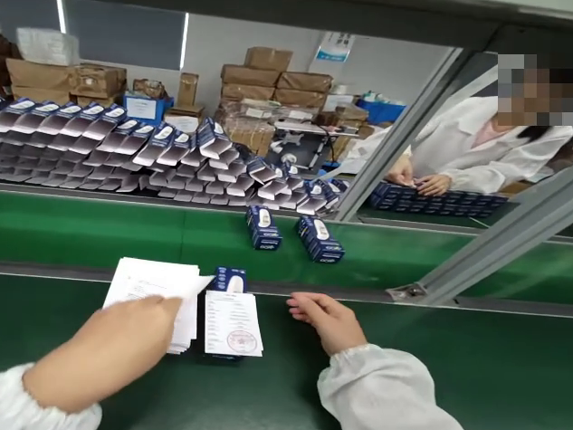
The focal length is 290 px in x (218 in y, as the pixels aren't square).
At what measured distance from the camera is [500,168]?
47.88 inches

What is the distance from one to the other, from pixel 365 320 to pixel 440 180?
67.8 cm

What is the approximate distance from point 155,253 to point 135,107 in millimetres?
3137

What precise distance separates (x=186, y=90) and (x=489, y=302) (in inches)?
143.29

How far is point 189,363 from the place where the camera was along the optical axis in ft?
1.05

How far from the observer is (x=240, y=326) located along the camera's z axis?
1.093 ft

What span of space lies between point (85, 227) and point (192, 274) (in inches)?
12.88

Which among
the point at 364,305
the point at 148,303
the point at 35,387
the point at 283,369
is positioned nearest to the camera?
the point at 35,387

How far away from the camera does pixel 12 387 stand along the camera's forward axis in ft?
0.36

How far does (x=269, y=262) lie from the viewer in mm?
579

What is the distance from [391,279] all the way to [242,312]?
37.5 cm

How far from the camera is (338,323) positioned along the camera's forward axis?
37.4cm

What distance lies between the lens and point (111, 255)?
1.512 feet

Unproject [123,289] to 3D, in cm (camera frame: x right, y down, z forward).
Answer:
(-18.4, 11.3, 28.6)

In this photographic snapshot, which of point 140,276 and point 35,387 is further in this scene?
point 140,276

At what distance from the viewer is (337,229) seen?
86.9cm

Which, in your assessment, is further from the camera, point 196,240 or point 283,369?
point 196,240

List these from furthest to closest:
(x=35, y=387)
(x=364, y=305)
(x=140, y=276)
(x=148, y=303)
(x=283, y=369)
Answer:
(x=364, y=305) → (x=283, y=369) → (x=140, y=276) → (x=148, y=303) → (x=35, y=387)

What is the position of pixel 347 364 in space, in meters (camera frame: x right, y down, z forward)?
(0.069, 0.222, 0.329)

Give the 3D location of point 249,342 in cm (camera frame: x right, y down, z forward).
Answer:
(-3.8, 19.7, 31.6)

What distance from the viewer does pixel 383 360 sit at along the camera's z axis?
0.33 m

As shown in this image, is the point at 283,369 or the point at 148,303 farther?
the point at 283,369

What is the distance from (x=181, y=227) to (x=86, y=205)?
23.3 cm
